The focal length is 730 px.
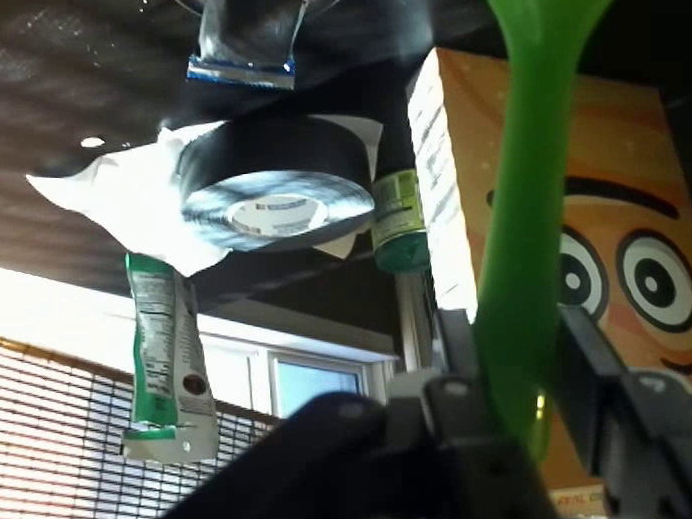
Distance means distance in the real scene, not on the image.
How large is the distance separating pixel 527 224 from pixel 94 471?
135.8 cm

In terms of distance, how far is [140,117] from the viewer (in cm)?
52.7

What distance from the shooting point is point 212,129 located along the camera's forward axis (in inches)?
21.33

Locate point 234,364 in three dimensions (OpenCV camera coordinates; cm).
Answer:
(-27.6, 26.2, 184.0)

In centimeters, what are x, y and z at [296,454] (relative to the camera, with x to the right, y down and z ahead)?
(-0.7, 2.8, 10.7)

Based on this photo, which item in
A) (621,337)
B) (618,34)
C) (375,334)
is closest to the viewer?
(621,337)

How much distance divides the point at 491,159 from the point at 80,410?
3.764 feet

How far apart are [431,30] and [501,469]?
1.330ft

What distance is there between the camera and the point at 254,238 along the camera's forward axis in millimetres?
626

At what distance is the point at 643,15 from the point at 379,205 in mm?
260

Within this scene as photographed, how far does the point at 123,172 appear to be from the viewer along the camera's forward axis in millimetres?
585

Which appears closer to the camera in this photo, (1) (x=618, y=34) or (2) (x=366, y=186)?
(1) (x=618, y=34)

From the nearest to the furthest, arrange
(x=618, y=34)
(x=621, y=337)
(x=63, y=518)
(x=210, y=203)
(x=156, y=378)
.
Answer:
(x=621, y=337) → (x=618, y=34) → (x=210, y=203) → (x=156, y=378) → (x=63, y=518)

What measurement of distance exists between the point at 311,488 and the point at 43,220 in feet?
2.063

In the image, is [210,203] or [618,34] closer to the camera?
[618,34]

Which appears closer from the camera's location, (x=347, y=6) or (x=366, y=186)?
(x=347, y=6)

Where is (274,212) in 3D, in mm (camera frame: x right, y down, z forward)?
(-56, -37, 583)

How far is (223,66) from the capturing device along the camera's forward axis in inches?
13.95

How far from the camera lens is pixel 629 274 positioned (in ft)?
1.460

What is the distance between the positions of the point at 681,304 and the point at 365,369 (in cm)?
173.9

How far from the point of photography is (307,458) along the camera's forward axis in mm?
106

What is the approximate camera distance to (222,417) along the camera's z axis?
1.649 m

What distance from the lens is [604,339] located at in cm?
14.6
